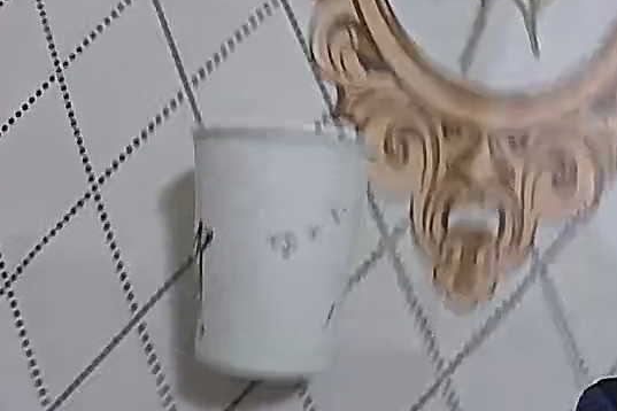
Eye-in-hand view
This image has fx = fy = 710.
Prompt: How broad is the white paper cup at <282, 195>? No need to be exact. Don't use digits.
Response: Six centimetres.

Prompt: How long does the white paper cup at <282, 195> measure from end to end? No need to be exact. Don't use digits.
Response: Nine centimetres.

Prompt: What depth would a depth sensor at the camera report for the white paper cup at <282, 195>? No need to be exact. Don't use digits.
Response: Twenty-five centimetres.

